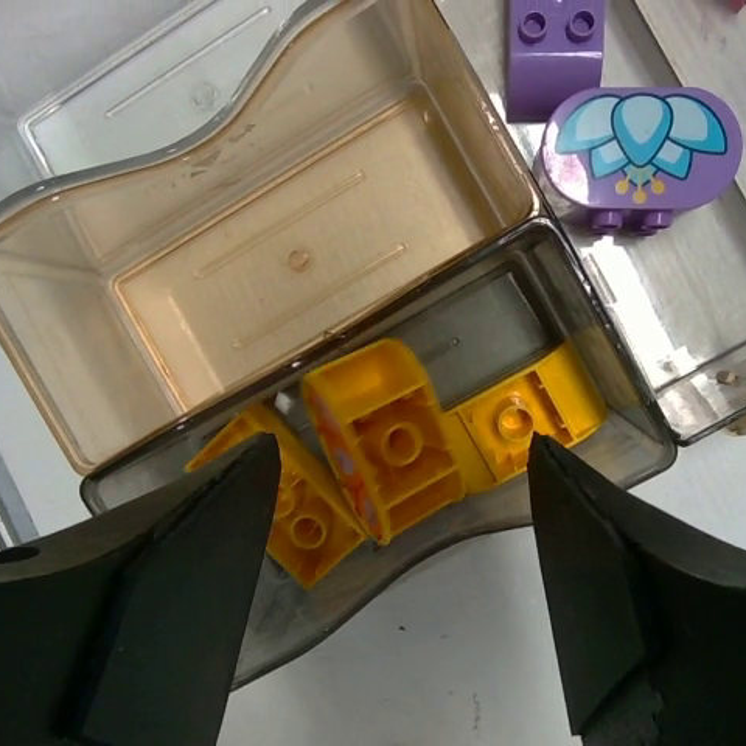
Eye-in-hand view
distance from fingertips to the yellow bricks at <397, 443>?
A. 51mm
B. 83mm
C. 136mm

A.

